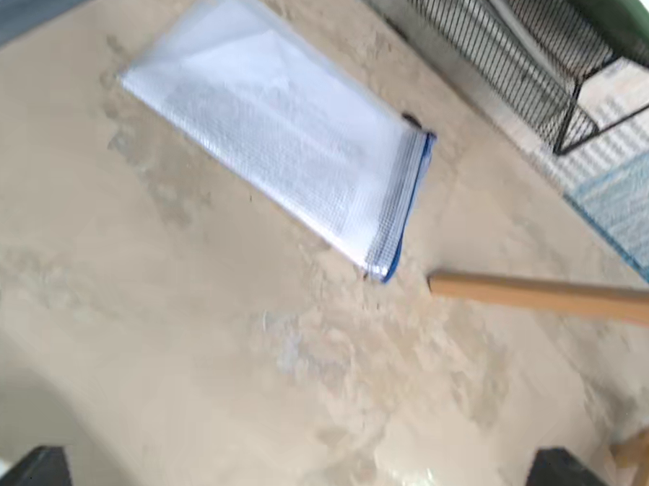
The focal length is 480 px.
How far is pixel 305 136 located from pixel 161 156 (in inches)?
4.55

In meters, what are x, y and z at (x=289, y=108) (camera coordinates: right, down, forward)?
(-0.029, -0.102, 0.381)

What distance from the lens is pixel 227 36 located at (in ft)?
1.230

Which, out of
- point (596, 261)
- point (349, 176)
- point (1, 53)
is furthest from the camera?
point (596, 261)

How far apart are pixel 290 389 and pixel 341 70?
0.264 metres

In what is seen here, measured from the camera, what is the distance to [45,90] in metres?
0.288

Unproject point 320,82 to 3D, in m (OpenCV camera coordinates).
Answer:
(-0.005, -0.132, 0.412)

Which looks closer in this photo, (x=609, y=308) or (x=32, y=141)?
(x=32, y=141)

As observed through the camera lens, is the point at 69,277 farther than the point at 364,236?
No

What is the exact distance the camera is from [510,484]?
0.367m

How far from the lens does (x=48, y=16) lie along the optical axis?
0.309 metres

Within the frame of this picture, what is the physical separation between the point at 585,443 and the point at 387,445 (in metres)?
0.201

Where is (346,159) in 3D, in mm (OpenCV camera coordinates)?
(16, -64, 386)

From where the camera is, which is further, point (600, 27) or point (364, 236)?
point (600, 27)

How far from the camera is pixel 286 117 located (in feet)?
1.234

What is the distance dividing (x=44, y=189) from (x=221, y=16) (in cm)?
19.8

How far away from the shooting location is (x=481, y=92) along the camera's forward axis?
1.748ft

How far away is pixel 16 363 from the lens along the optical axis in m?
0.236

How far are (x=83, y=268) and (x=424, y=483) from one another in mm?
246

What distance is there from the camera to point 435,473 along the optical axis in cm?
33.8

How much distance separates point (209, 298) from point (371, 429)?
5.15 inches

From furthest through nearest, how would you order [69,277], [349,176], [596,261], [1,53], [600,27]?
1. [596,261]
2. [600,27]
3. [349,176]
4. [1,53]
5. [69,277]

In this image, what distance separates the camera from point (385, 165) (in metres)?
0.403
